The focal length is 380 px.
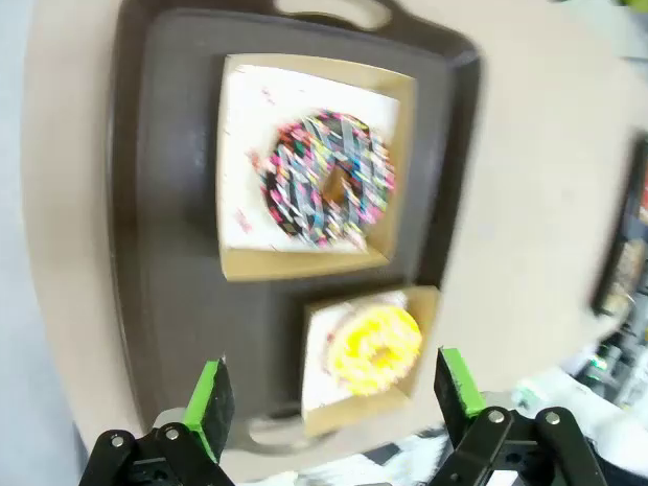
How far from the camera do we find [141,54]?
0.671 ft

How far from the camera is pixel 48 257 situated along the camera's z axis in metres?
0.221

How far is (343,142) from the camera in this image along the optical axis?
242mm

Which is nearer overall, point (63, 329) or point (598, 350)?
point (63, 329)

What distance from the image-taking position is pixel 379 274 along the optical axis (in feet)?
1.131

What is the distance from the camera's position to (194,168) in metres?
0.248

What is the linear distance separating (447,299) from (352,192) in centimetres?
21.6

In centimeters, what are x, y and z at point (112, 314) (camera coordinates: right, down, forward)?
(-16.1, 5.4, 25.4)

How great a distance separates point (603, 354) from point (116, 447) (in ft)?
9.246

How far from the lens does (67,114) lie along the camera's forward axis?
19.7cm

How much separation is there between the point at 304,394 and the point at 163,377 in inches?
5.00

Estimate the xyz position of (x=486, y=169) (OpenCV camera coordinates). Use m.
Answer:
(0.168, -0.076, 0.363)

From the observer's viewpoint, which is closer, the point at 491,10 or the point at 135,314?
the point at 135,314

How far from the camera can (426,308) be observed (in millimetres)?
355

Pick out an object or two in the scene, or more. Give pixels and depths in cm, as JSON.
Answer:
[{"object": "yellow-iced donut", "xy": [375, 348], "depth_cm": 33.4}, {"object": "purple donut", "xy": [327, 177], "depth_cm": 24.3}]

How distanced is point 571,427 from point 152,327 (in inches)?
10.97

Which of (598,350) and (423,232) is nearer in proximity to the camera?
(423,232)

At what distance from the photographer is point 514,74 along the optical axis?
337 millimetres
